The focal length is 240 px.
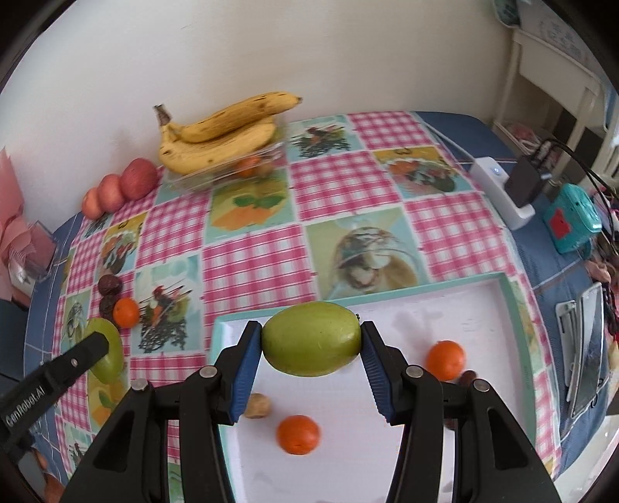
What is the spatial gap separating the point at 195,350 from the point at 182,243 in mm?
140

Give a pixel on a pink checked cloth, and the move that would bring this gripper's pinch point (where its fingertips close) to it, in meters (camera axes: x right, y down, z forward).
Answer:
(247, 263), offset (-0.068, -0.039, 0.127)

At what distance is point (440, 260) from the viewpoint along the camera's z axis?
0.751 feet

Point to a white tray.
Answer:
(513, 309)

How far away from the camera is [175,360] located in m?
0.22

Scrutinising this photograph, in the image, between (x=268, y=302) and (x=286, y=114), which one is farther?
(x=286, y=114)

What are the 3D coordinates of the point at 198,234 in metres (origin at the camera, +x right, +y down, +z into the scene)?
(-0.142, -0.040, 0.282)

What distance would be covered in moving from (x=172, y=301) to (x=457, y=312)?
0.32 metres

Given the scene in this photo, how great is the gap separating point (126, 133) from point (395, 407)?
557mm

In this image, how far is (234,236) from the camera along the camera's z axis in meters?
0.27

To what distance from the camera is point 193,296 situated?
24.9 centimetres

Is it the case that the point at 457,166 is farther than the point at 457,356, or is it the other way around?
the point at 457,166

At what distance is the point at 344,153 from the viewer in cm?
32.7

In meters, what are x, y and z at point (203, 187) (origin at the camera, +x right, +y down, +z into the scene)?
(-0.153, -0.115, 0.310)

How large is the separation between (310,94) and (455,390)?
1.477 ft

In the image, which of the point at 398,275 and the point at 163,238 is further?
the point at 163,238

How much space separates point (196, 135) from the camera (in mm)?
273

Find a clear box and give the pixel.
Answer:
[216, 174]

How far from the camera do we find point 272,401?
0.19 metres

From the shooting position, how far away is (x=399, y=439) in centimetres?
15.6
